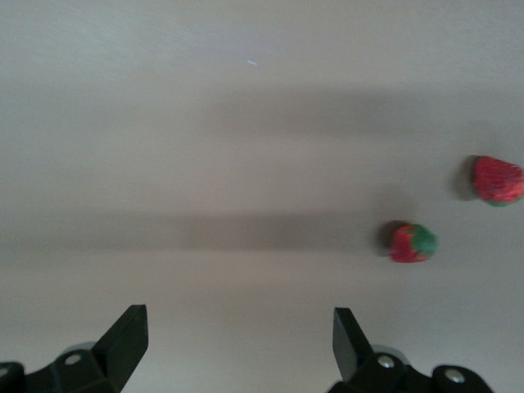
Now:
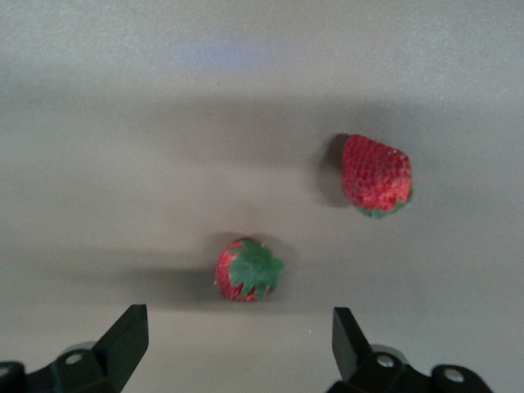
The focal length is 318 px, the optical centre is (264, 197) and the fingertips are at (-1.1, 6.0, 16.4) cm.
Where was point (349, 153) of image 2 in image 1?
[482, 168]
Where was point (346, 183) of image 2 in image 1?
[480, 186]
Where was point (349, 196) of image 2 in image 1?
[482, 194]
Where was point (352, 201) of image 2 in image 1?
[483, 197]
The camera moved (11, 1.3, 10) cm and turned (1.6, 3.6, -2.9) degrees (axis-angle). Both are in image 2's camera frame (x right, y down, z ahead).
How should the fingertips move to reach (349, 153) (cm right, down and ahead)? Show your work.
Same point in image 1: (482, 168)
Lens distortion: small
Without the rotation = (482, 168) rotated by (-1.6, -3.6, 2.9) degrees = (454, 188)
Parallax in x = 454 − 349 = 105 px
Pixels from centre = 454 − 264 = 190 px
Depth = (focal length × move right − pixels from centre × move ahead) / parallax = (318 × 11 − 190 × 10) / 105 = (3498 − 1900) / 105 = 1598 / 105 = 15.2 cm
Right of the camera = (x − centre x) × depth / focal length = (349 − 264) × 15.2 / 318 = 4.1 cm
Down from the camera = (y − centre y) × depth / focal length = (153 − 197) × 15.2 / 318 = -2.1 cm
Offset = (right, down, depth) − fingertips = (4.1, -2.1, 15.2) − (-1.1, 6.0, 16.4) = (5.2, -8.1, -1.2) cm
Between the fingers? no
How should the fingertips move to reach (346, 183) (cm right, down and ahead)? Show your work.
Same point in image 1: (480, 186)
Lens distortion: small
Without the rotation = (480, 186) rotated by (-1.6, -3.6, 2.9) degrees = (452, 205)
Parallax in x = 452 − 346 = 106 px
Pixels from centre = 452 − 264 = 188 px
Depth = (focal length × move right − pixels from centre × move ahead) / parallax = (318 × 11 − 188 × 10) / 106 = (3498 − 1880) / 106 = 1618 / 106 = 15.3 cm
Right of the camera = (x − centre x) × depth / focal length = (346 − 264) × 15.3 / 318 = 3.9 cm
Down from the camera = (y − centre y) × depth / focal length = (183 − 197) × 15.3 / 318 = -0.7 cm
Offset = (right, down, depth) − fingertips = (3.9, -0.7, 15.3) − (-1.1, 6.0, 16.4) = (5.0, -6.7, -1.1) cm
Between the fingers? no
